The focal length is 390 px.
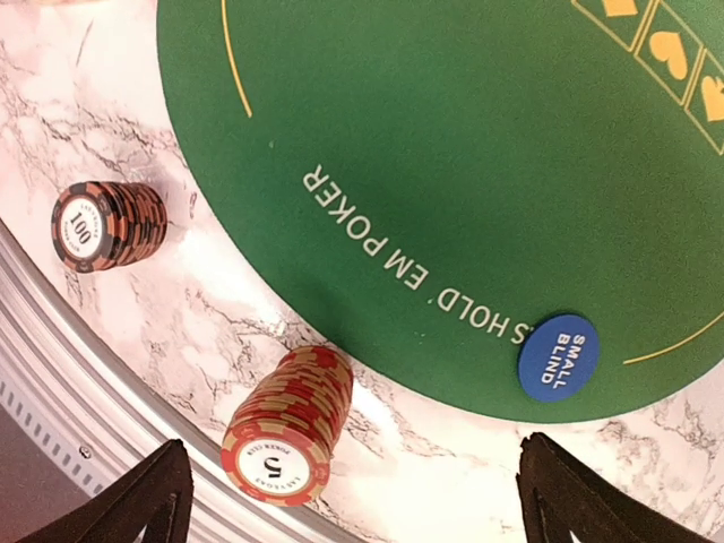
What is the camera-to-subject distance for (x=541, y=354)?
17.6cm

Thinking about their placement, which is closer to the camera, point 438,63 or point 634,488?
point 438,63

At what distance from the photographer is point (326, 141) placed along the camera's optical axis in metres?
0.165

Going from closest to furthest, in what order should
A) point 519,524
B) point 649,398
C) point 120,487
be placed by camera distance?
point 120,487, point 649,398, point 519,524

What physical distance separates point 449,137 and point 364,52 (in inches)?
2.14

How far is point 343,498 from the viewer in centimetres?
20.2

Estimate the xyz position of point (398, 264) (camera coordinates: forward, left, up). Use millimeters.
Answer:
(174, -20, 2)

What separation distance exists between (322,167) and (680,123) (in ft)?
0.666

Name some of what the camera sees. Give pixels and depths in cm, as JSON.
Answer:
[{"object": "counter", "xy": [453, 475], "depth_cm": 19.8}, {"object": "green mat", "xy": [453, 136], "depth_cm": 16.3}, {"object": "blue button", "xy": [558, 356], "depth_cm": 17.7}]

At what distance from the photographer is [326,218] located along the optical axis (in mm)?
171

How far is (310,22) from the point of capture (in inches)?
6.10

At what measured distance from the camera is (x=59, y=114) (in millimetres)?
165

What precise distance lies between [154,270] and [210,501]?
0.493 ft

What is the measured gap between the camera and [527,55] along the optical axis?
155 millimetres

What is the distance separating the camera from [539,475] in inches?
3.22

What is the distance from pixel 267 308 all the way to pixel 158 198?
7.6cm

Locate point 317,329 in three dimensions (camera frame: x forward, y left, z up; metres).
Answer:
(0.180, 0.017, -0.028)

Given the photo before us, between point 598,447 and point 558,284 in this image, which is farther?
point 598,447
